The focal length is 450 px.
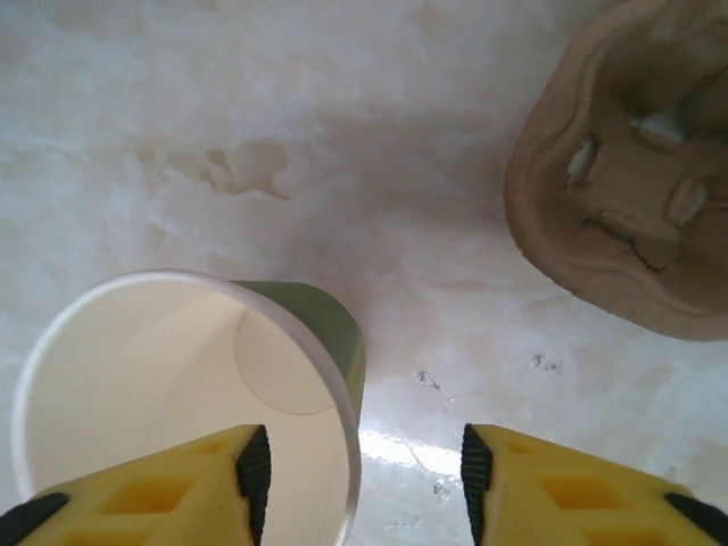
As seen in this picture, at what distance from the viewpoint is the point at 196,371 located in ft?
0.587

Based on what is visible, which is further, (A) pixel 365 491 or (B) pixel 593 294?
(A) pixel 365 491

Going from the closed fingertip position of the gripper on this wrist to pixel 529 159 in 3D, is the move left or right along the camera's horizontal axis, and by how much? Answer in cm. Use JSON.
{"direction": "right", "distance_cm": 5.6}

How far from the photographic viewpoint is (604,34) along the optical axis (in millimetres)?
145

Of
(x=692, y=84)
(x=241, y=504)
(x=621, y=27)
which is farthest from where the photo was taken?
(x=692, y=84)

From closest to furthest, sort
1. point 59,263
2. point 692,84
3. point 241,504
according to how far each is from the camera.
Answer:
point 241,504
point 692,84
point 59,263

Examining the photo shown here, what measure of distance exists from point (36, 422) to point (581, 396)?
200mm

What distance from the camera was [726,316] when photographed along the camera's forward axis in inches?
5.70

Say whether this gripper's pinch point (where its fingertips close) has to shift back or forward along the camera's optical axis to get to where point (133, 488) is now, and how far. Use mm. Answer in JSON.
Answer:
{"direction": "back", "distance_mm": 24}

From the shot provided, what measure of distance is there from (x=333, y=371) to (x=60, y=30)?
232 mm

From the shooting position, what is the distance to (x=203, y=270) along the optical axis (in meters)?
0.217

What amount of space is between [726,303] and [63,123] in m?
0.294

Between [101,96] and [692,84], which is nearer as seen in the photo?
[692,84]

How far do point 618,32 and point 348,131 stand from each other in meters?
0.108

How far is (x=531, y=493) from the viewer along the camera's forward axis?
0.064 m

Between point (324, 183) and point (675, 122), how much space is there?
0.149 meters

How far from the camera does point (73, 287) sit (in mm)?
227

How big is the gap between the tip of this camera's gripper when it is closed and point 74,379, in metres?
0.084

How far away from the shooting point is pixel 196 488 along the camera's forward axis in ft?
0.216

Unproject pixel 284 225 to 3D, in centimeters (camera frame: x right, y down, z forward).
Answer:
(-3.7, -2.4, 21.0)

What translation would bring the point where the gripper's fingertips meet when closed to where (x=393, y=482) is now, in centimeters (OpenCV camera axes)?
(1.3, 6.3, 12.0)

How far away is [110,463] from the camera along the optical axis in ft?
0.432

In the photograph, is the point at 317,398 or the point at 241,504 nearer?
the point at 241,504

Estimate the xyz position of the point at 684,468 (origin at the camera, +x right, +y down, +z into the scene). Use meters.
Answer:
(0.141, 0.084, 0.195)

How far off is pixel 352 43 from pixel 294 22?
0.029m

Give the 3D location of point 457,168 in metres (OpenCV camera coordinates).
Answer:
(0.041, -0.048, 0.197)

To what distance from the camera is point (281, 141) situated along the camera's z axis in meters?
0.207
